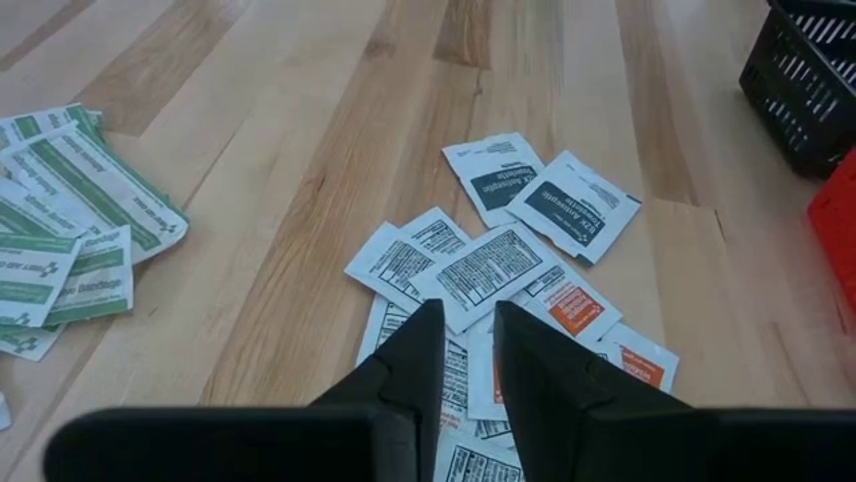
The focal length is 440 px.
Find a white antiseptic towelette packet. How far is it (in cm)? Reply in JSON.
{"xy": [571, 206], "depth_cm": 21.8}
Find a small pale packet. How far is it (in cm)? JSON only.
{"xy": [649, 362], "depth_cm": 17.5}
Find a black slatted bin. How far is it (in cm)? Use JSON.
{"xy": [797, 79], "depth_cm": 24.6}
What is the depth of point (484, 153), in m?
0.234
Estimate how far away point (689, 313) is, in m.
0.192
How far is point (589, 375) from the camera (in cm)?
6.7
